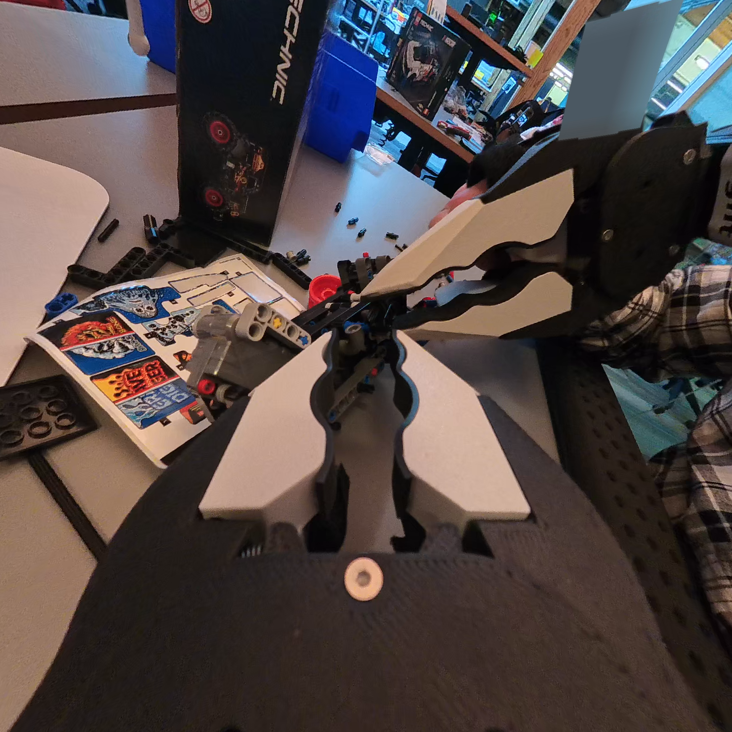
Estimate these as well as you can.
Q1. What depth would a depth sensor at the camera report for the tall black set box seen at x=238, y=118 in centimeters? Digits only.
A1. 19.5

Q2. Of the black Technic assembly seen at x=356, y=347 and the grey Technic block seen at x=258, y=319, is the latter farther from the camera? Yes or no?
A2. no

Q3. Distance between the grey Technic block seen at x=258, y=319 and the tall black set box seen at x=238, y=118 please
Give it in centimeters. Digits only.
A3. 16.4

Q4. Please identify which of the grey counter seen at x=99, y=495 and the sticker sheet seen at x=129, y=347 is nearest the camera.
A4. grey counter

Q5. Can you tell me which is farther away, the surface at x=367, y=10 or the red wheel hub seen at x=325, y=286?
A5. surface at x=367, y=10

